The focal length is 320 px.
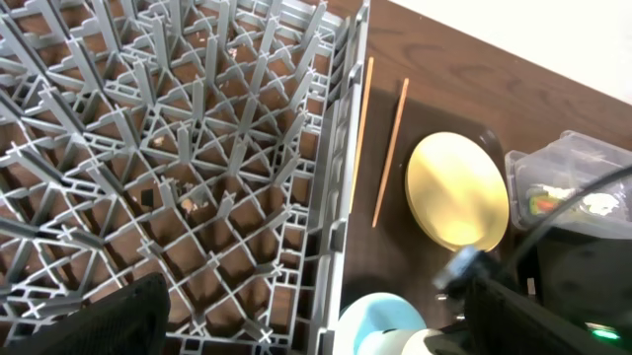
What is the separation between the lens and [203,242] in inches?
13.42

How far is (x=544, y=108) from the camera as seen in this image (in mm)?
640

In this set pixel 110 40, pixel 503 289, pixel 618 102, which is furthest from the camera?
pixel 618 102

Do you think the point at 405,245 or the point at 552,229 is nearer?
the point at 405,245

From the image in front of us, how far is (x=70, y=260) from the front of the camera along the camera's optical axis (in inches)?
11.49

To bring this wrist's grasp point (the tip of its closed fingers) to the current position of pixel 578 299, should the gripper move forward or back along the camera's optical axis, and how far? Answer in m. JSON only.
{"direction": "forward", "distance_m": 0.087}

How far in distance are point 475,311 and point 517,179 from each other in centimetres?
53.1

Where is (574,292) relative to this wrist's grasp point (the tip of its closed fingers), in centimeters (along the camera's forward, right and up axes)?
(9.1, 15.1, -3.4)

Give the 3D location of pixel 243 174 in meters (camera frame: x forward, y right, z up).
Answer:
(0.369, -0.086, 0.004)

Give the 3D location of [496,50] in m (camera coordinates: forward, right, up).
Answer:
(0.643, 0.359, 0.257)

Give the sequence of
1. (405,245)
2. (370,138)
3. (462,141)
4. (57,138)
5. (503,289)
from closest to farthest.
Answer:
(503,289) → (57,138) → (405,245) → (370,138) → (462,141)

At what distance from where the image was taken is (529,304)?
0.243 feet

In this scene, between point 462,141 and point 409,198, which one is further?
point 462,141

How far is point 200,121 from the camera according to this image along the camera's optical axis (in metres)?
0.369

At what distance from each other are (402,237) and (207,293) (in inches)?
9.91

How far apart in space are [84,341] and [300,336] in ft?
1.008

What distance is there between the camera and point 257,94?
40.5 centimetres

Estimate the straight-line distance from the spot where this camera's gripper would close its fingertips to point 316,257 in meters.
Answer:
0.243

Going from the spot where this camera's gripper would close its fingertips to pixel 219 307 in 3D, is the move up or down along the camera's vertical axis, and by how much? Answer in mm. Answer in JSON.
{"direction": "down", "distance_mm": 98}

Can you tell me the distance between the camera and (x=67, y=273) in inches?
11.35

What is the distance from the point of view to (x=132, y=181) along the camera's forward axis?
326 millimetres

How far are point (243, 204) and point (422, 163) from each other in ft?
0.878

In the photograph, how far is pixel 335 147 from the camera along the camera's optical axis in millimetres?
367

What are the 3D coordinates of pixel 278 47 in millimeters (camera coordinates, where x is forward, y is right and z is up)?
(435, -54, 177)

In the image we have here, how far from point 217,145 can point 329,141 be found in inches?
5.08

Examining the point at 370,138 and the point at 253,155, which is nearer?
the point at 253,155

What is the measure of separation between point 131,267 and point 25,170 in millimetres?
139
